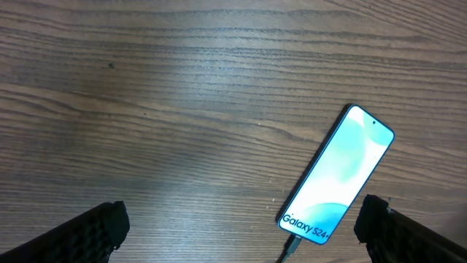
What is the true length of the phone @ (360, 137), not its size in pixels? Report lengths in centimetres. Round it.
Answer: Roughly 16 centimeters.
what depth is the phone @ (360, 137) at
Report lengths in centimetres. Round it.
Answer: Roughly 26 centimeters.
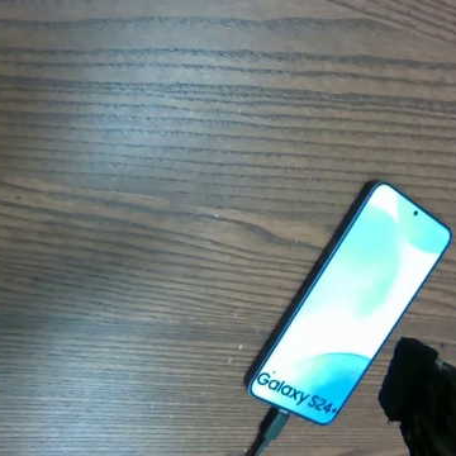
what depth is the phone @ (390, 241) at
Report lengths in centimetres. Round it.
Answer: Roughly 26 centimeters.
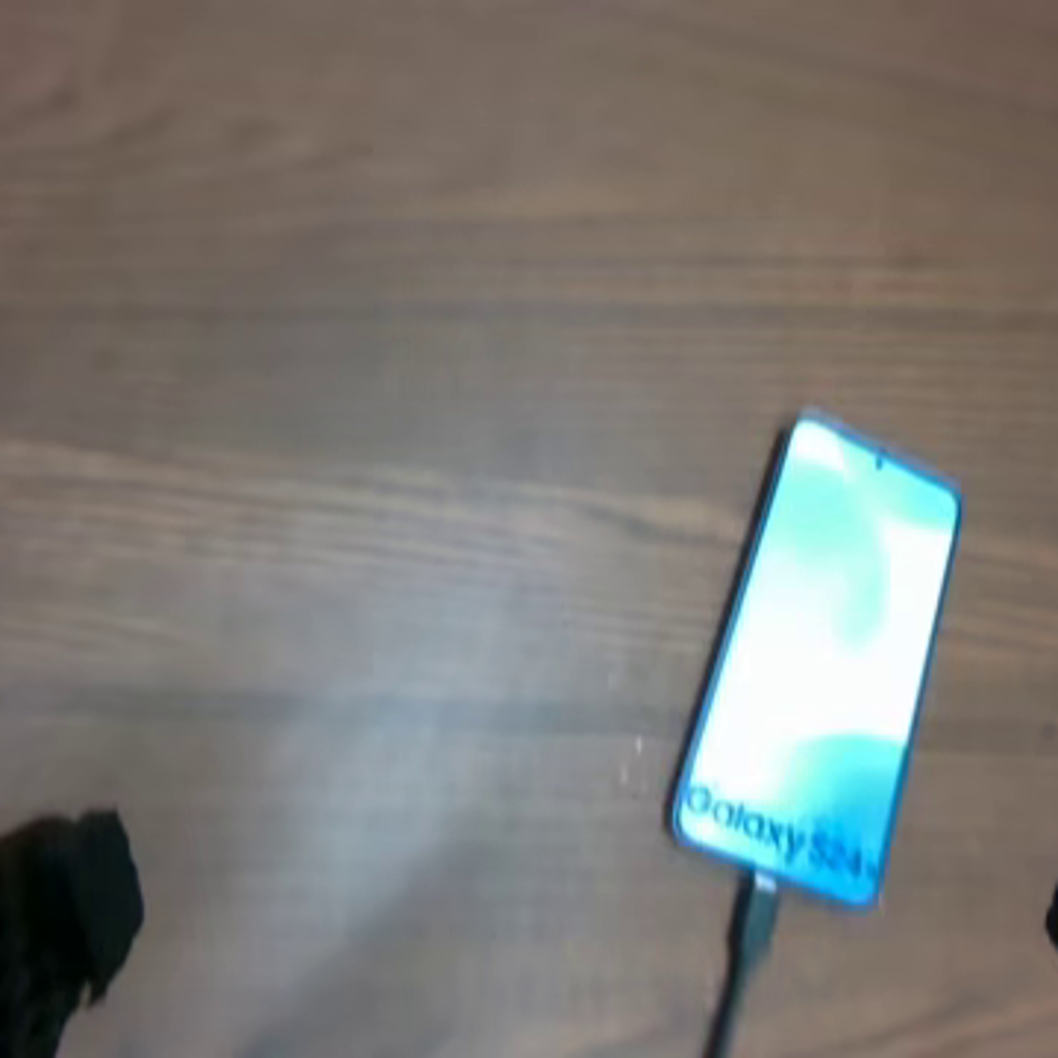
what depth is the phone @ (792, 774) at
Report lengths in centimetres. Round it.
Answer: Roughly 31 centimeters.
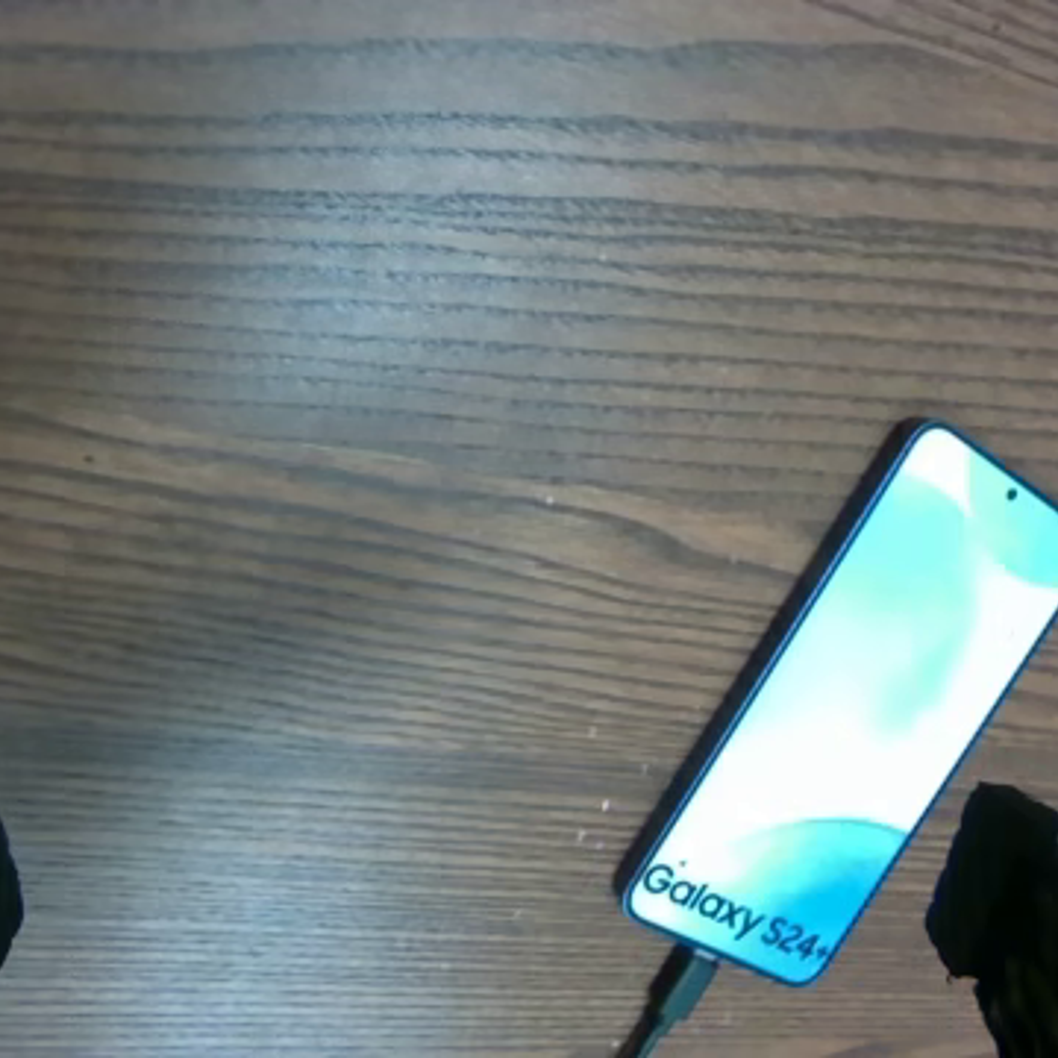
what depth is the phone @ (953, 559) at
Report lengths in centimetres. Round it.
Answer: Roughly 26 centimeters.
